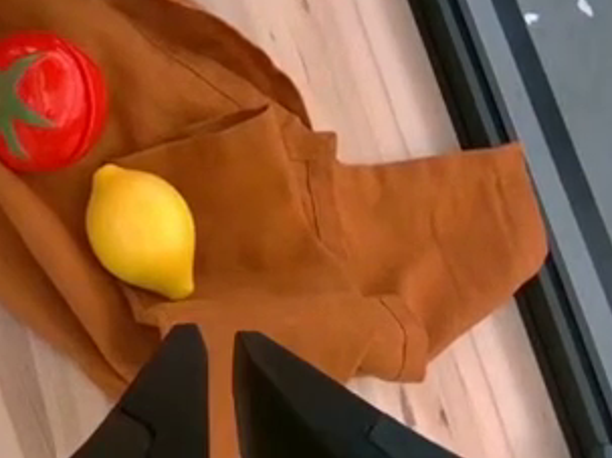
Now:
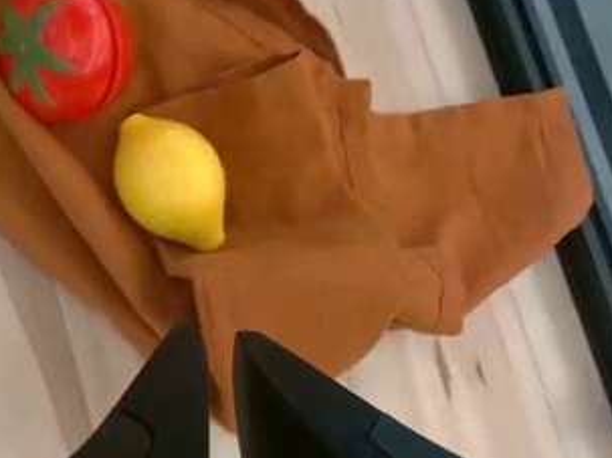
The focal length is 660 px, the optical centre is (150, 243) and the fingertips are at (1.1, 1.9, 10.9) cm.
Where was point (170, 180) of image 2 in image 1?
[141, 229]
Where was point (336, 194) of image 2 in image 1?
[302, 243]
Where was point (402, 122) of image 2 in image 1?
[367, 173]
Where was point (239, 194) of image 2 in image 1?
[208, 243]
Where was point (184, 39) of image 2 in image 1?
[156, 92]
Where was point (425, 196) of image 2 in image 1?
[388, 246]
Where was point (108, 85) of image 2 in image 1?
[81, 138]
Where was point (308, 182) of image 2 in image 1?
[275, 232]
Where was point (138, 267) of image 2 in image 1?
[108, 314]
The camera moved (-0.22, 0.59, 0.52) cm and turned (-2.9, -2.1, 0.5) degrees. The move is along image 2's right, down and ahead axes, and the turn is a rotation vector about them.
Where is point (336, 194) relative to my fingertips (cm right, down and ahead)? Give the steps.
Match in image 1: (302, 243)
Lens distortion: small
Corrected for the turn = (302, 243) rotated by (2.9, 2.1, -0.5) degrees = (328, 208)
Shift in y = 208 - 194 = 14 px
Pixels from centre = 208 - 243 = -35 px
Depth = (focal length * move down - pixels from centre * move ahead) / shift = (660 * 0.59 - (-35) * 0.52) / 14 = (389.4 - (-18.2)) / 14 = 407.6 / 14 = 29.1 cm
Right of the camera = (x - centre x) * depth / focal length = (336 - 150) * 29.1 / 660 = 8.2 cm
Down from the camera = (y - centre y) * depth / focal length = (194 - 243) * 29.1 / 660 = -2.2 cm
From the fingertips = (right, down, depth) - fingertips = (8.2, -2.2, 29.1) - (1.1, 1.9, 10.9) = (7.1, -4.1, 18.2) cm
Would the fingertips close on that exact spot? no
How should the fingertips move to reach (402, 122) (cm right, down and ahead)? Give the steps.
Match in image 1: (367, 173)
Lens distortion: small
Corrected for the turn = (367, 173) rotated by (2.9, 2.1, -0.5) degrees = (395, 136)
Shift in y = 136 - 122 = 14 px
Pixels from centre = 136 - 243 = -107 px
Depth = (focal length * move down - pixels from centre * move ahead) / shift = (660 * 0.59 - (-107) * 0.52) / 14 = (389.4 - (-55.64)) / 14 = 445.04 / 14 = 31.8 cm
Right of the camera ~ 12.3 cm
Down from the camera ~ -5.9 cm
From the fingertips = (right, down, depth) - fingertips = (12.3, -5.9, 31.8) - (1.1, 1.9, 10.9) = (11.2, -7.8, 20.9) cm
Would the fingertips close on that exact spot? no
